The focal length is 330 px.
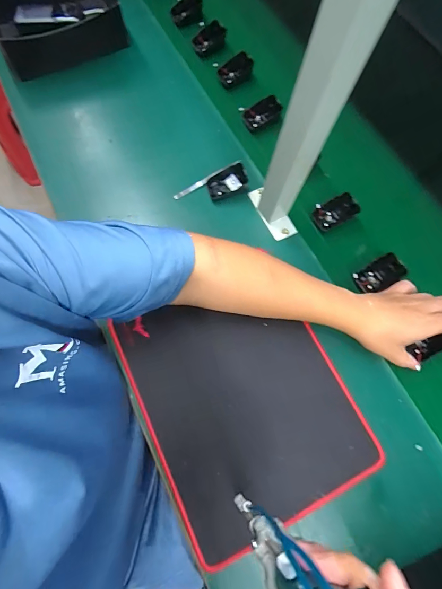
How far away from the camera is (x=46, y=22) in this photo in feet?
1.725

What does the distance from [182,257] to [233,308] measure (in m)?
0.105

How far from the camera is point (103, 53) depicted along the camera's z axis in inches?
23.21

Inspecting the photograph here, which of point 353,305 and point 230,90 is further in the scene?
point 230,90

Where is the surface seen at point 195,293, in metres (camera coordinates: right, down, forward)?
(-0.031, -0.004, 0.398)

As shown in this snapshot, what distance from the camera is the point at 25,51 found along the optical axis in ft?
1.745

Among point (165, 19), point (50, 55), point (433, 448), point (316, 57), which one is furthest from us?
point (165, 19)

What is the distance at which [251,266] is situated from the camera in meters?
0.391

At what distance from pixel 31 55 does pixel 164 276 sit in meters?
0.535

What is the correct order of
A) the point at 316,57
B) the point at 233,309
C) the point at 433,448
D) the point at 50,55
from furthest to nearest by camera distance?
the point at 50,55 > the point at 433,448 > the point at 233,309 > the point at 316,57

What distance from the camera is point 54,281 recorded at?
273mm

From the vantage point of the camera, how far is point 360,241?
0.554m

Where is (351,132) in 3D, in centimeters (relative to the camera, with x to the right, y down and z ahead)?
(22.5, -28.2, 55.9)

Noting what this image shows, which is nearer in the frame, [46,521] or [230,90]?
[46,521]

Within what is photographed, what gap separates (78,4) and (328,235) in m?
0.633

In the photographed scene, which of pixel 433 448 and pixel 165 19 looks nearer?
pixel 433 448

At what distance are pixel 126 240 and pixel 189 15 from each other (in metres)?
0.590

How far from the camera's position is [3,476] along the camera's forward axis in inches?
9.12

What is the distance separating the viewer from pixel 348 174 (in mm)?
599

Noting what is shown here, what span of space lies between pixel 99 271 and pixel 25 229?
7.0 centimetres

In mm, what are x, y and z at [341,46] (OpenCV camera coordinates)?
(98, -203, 257)

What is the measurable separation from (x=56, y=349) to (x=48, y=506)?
0.112 metres

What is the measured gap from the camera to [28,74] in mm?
557
